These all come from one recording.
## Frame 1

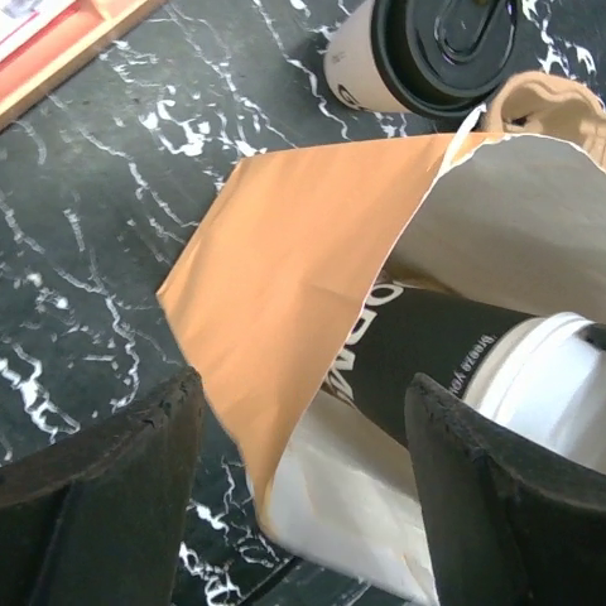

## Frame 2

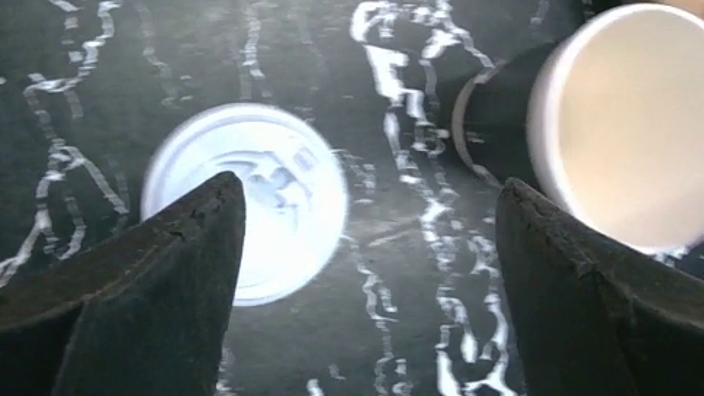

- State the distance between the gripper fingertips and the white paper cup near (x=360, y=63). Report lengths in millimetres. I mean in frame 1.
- Around 225 mm, I'd say.
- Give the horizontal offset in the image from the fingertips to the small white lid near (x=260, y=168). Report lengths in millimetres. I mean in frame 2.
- 49 mm to the left, more or less.
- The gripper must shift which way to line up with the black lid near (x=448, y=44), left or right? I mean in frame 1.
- Confirmed: right.
